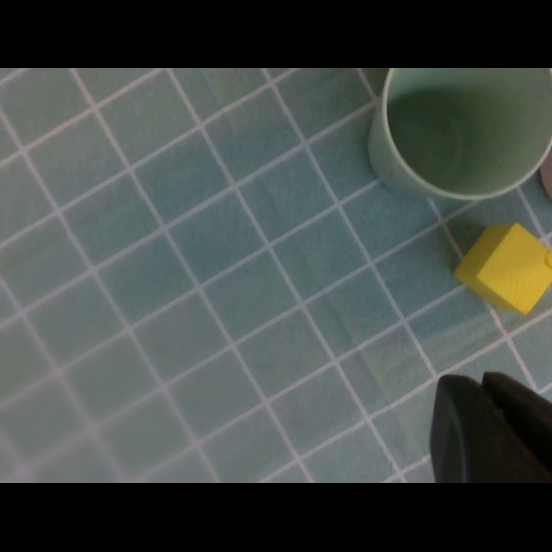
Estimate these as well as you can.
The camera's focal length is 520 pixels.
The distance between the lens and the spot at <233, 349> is 315mm.
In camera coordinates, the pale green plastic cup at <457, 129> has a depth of 314mm.
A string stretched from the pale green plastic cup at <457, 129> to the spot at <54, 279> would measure 256mm.
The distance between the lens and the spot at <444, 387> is 111mm.
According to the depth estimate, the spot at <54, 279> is 314mm from the camera.
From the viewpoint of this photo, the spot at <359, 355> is 316mm away.
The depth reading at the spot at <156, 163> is 316mm.
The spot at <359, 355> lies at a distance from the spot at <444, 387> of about 207mm.
